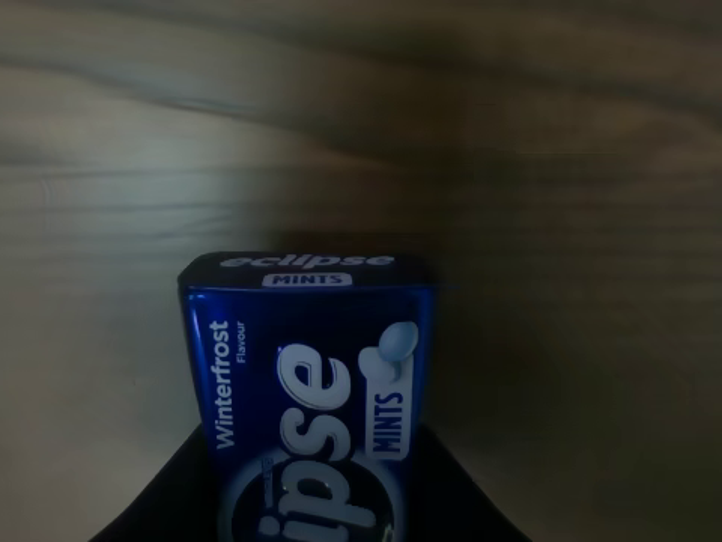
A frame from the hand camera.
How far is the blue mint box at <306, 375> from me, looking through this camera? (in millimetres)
63 millimetres
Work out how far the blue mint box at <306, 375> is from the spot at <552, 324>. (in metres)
0.052 metres
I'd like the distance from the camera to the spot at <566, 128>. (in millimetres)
83 millimetres
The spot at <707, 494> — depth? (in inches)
4.2 inches
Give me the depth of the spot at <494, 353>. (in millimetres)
94 millimetres
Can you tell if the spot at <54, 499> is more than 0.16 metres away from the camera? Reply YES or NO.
NO
